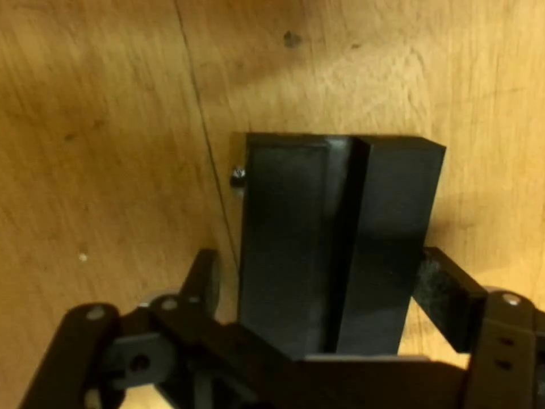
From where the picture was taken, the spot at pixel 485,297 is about 127 mm away.
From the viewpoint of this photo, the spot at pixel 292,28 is 131 mm away.
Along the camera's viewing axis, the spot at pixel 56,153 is 133 mm out.
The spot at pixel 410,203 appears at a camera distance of 141 mm.
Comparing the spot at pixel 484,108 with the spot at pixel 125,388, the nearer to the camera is the spot at pixel 125,388.
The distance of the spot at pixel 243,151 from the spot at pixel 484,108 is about 85 mm.
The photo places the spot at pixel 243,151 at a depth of 144 mm.
